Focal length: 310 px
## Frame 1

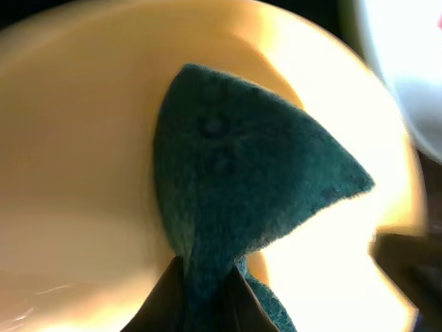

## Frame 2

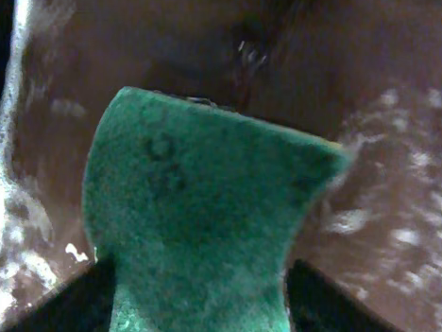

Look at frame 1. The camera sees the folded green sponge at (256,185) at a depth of 8.8 cm.
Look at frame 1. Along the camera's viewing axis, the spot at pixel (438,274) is 13.1 cm out.
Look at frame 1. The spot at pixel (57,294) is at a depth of 9.3 cm.
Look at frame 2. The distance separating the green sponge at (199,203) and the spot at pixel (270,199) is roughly 2.1 cm.
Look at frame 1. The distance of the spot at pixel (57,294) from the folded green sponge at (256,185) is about 7.1 cm.
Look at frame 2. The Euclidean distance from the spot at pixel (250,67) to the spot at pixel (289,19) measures 2.0 cm.
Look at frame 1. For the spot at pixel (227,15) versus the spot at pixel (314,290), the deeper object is the spot at pixel (314,290).
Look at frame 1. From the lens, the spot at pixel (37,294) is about 9.0 cm away.
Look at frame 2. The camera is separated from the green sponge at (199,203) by 8.8 cm.
